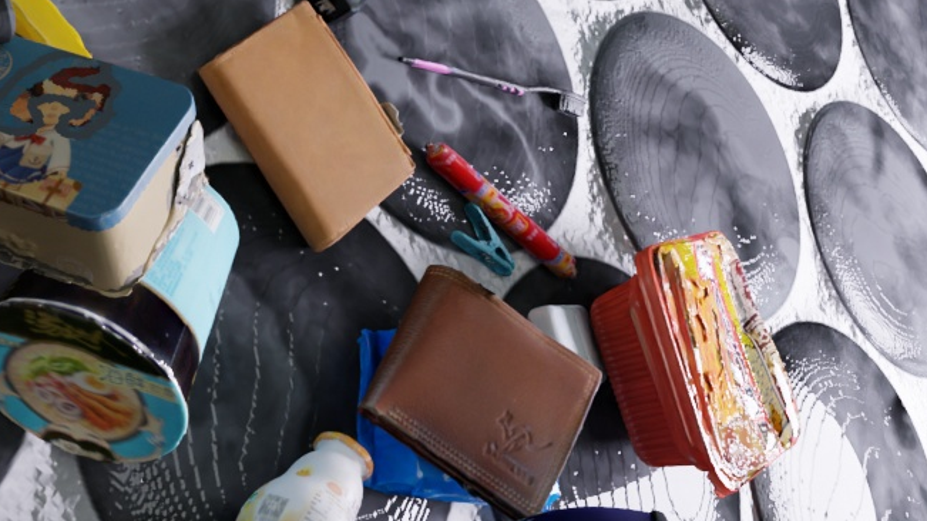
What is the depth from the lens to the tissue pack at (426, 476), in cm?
77.7
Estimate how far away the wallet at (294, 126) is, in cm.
80.0
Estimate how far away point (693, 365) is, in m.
0.858
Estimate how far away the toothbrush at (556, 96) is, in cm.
93.7
